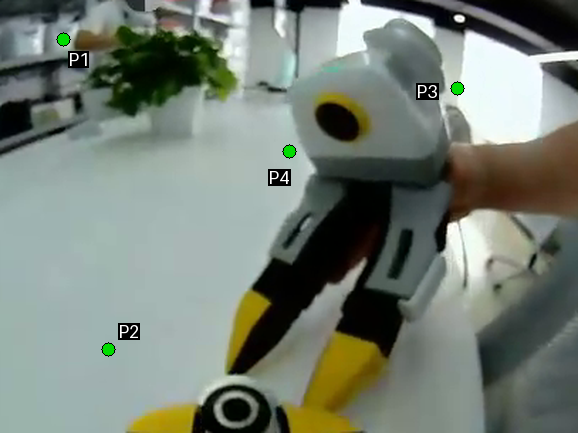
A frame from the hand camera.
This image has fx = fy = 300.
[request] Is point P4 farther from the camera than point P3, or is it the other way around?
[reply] point P3
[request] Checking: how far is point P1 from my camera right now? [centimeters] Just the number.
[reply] 145.2
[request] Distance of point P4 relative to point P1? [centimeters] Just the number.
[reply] 213.5
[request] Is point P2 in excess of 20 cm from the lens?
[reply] No
